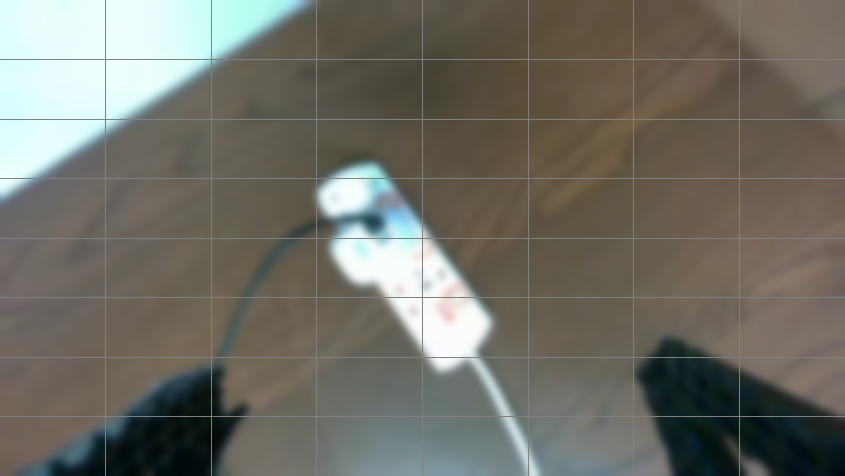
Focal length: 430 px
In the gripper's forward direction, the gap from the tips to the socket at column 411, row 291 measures 26.0 cm.
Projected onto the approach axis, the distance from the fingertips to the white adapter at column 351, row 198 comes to 31.0 cm.
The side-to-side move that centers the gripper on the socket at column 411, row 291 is 0.8 cm left.
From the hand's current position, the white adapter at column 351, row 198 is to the left.
